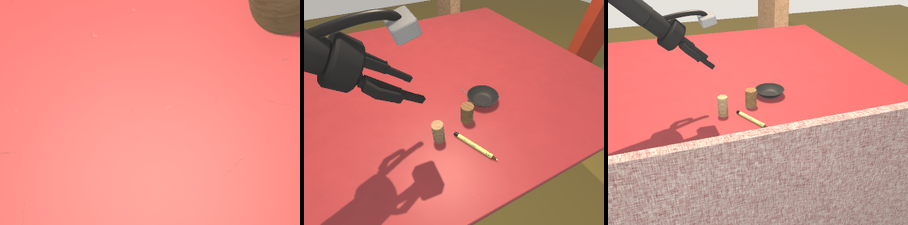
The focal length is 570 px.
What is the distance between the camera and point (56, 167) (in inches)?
12.19

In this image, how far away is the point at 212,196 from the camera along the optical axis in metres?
0.286

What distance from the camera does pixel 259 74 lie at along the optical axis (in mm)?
294

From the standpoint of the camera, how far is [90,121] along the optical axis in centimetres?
31.1

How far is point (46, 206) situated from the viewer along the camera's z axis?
30.6cm
